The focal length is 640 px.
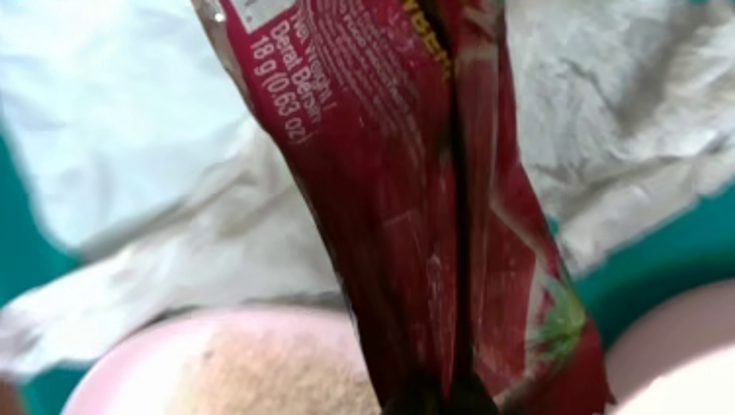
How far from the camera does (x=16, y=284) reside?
225mm

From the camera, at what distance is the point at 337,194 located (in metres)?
0.097

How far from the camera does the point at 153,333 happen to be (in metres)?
0.205

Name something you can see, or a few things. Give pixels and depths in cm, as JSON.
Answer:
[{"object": "red wrapper", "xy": [401, 112], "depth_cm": 9.4}]

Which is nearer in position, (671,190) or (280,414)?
(671,190)

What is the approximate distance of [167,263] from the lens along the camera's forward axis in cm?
18.6

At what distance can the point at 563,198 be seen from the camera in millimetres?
167

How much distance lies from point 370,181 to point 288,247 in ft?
0.289

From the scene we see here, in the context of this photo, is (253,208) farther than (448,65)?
Yes

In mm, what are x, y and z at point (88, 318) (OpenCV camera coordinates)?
(-83, 33, 205)

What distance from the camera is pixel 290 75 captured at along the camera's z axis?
0.100m

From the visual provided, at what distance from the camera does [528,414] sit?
0.339ft

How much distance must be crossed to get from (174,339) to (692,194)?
0.533 feet

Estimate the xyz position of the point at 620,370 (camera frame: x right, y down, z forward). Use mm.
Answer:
(66, 43, 162)

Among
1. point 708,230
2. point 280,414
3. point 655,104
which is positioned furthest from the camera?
point 280,414

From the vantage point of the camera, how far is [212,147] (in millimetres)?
189

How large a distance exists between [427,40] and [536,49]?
2.85 inches
